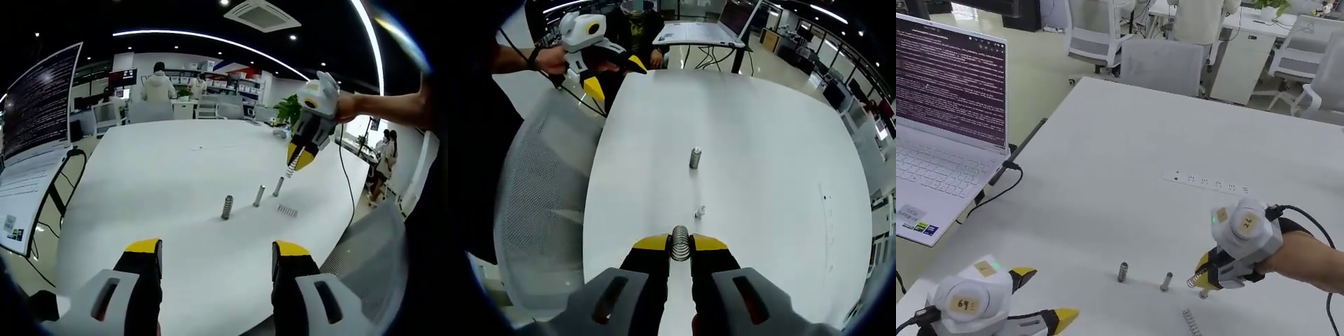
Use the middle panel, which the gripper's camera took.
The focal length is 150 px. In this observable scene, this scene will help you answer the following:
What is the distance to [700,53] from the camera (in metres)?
1.959

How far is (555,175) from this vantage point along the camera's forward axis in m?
0.231

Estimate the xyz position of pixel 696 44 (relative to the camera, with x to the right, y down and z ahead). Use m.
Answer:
(0.054, -0.361, 0.304)

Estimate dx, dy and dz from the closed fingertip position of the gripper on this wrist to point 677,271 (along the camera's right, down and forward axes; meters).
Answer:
(-0.005, 0.105, 0.079)

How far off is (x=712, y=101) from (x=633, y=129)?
220 mm

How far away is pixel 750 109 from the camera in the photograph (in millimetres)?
357

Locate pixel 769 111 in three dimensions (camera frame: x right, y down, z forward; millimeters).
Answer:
(280, -184, 362)

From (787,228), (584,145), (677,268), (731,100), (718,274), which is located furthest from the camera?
(731,100)

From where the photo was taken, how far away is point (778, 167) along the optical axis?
284 mm

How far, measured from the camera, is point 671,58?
1.789 m

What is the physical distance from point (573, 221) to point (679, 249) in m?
0.284

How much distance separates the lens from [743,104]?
0.366m

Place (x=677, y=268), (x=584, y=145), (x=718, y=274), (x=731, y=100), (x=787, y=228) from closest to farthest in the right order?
1. (x=718, y=274)
2. (x=677, y=268)
3. (x=787, y=228)
4. (x=584, y=145)
5. (x=731, y=100)

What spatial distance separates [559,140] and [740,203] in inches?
15.26

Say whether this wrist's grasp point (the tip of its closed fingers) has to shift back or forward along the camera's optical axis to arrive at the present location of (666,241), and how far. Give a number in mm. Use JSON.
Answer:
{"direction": "back", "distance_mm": 27}

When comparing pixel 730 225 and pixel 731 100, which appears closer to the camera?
pixel 730 225

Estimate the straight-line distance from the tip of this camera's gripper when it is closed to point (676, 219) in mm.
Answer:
118

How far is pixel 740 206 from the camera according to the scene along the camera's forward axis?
0.250m

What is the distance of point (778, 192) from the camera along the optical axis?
0.260 metres

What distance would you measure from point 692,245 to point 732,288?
0.189ft

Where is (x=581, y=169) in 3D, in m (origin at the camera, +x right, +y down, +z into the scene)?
(-0.224, -0.004, 0.292)

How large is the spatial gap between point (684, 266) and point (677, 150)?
8.55 inches

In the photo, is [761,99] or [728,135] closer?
[728,135]

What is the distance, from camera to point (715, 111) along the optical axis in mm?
348

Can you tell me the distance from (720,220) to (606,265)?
0.222m

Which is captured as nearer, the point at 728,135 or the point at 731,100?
the point at 728,135

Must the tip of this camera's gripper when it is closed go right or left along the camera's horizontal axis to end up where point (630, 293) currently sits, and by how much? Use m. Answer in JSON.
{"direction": "left", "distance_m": 0.022}
